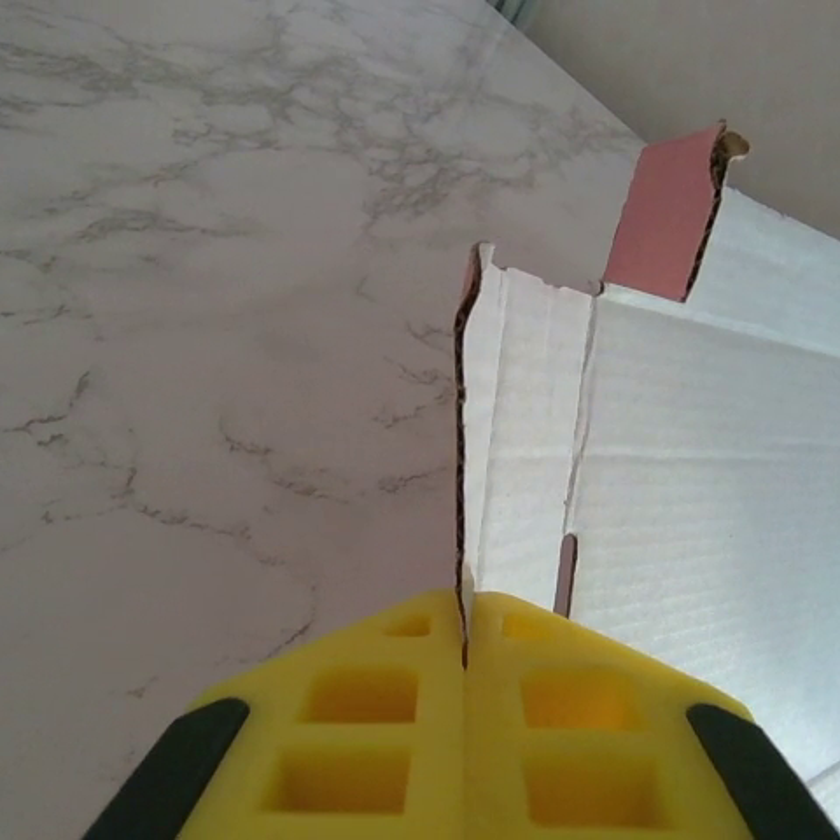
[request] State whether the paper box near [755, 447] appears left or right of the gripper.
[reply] right
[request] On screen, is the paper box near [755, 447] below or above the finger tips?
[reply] above
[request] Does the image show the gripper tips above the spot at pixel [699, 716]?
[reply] yep
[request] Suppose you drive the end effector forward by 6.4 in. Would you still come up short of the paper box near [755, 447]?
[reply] nope
